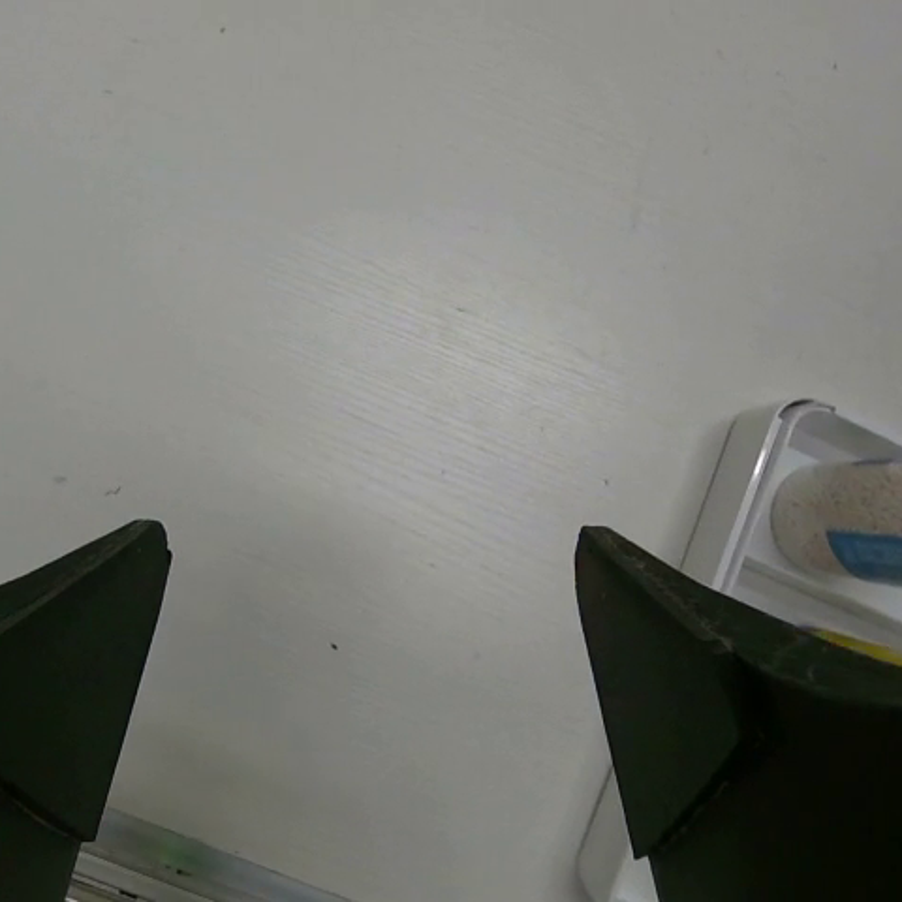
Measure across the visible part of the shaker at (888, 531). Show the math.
True span ≈ 5.4 cm
Edge pixels: (888, 461), (888, 585)
Apparent span = 585 - 461 = 124 px
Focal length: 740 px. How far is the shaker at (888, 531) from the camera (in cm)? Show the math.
Distance = focal length · true span / apparent span = 740 · 5.4 / 124 = 32.2 cm
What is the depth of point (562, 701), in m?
0.375
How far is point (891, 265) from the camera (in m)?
0.415
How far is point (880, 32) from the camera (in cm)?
42.6
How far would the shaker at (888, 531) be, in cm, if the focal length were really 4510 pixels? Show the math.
Distance = focal length · true span / apparent span = 4510 · 5.4 / 124 = 196.4 cm
